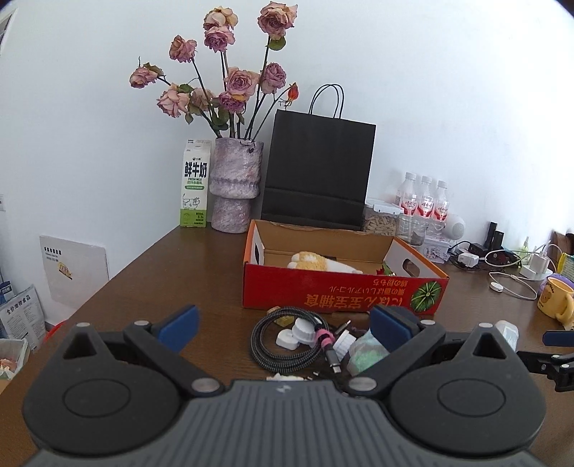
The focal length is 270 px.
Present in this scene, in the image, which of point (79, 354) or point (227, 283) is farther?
point (227, 283)

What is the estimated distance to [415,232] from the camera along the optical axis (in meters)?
0.66

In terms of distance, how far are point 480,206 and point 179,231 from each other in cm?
97.8

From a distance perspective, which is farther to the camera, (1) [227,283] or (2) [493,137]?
(2) [493,137]

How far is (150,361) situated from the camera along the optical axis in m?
0.07

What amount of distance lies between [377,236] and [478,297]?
0.28m

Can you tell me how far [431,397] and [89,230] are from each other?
1.07m

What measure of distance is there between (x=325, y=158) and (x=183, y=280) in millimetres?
431

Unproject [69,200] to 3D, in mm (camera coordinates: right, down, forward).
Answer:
(-811, -149, 763)

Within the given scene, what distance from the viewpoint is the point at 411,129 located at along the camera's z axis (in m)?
0.70

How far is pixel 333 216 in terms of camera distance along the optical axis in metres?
0.67

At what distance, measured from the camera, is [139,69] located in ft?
1.50

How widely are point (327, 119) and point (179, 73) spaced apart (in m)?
0.47

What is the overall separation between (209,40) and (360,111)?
46.4cm

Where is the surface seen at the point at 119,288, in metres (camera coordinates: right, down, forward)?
(-0.259, 0.074, 0.358)

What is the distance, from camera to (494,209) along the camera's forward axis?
0.77 metres

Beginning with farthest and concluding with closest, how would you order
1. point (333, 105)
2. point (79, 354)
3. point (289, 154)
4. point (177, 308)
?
1. point (333, 105)
2. point (289, 154)
3. point (177, 308)
4. point (79, 354)

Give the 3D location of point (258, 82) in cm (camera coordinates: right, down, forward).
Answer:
(-5.8, -34.7, 51.6)

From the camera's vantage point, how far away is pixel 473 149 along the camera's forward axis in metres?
0.71

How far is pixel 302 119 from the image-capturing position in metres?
0.61

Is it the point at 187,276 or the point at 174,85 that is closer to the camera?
the point at 187,276

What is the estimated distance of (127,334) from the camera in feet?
0.26

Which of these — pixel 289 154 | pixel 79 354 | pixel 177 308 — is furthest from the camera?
pixel 289 154
